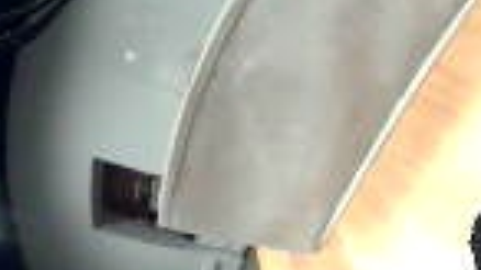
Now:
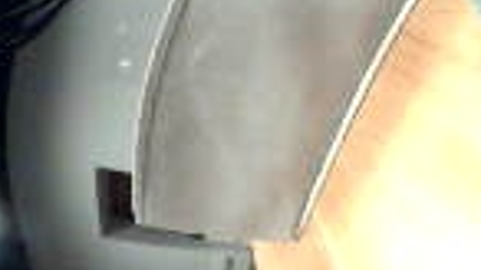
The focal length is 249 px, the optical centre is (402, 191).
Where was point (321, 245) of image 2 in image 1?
[341, 259]
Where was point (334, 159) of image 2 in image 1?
[361, 179]
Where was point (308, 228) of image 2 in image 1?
[329, 243]
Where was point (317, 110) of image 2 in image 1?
[352, 131]
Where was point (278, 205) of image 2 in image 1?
[303, 218]
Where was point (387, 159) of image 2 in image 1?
[420, 184]
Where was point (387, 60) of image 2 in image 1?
[420, 91]
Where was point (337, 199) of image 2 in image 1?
[364, 216]
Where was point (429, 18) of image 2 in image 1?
[463, 54]
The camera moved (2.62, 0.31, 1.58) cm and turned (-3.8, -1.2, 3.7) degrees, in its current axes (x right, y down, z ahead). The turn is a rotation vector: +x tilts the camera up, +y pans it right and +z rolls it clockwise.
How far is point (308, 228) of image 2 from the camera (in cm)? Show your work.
Match in image 1: (329, 243)
Lens distortion: too large to triangulate
Depth by eye ≈ 23.8 cm
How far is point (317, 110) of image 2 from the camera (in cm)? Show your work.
Match in image 1: (352, 131)
Lens distortion: too large to triangulate
Depth by eye ≈ 18.9 cm
